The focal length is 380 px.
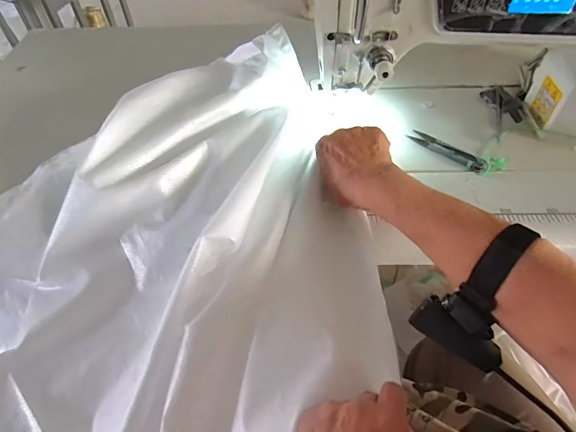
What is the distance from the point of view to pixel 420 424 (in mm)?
405

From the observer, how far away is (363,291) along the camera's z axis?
1.107 feet

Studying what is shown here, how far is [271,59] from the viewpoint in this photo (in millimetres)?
488

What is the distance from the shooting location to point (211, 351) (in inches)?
12.31

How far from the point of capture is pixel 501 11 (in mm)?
343

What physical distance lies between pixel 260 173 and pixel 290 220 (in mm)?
56

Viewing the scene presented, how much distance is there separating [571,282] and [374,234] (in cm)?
18.0

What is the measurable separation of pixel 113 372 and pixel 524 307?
13.47 inches

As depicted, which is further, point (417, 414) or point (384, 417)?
point (417, 414)

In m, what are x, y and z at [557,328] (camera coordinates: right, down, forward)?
(0.181, 0.075, 0.254)

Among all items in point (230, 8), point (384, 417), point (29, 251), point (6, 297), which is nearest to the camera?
point (384, 417)

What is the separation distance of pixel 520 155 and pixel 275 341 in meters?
0.38

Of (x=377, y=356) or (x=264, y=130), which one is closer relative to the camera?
(x=377, y=356)

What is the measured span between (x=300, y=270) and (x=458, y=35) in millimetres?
271

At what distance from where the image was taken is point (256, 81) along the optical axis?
460 mm

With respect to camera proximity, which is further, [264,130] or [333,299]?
[264,130]

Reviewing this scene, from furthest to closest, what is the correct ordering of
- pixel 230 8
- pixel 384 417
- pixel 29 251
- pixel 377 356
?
pixel 230 8, pixel 29 251, pixel 377 356, pixel 384 417

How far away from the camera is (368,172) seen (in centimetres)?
36.4

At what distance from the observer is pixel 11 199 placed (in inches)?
16.65

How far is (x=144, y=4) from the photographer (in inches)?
83.23

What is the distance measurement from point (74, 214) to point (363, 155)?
0.30 m

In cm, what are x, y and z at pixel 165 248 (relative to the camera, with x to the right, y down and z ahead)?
(-12.5, 3.3, 38.5)

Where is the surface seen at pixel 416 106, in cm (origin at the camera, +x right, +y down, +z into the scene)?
(17.7, -15.2, 52.4)
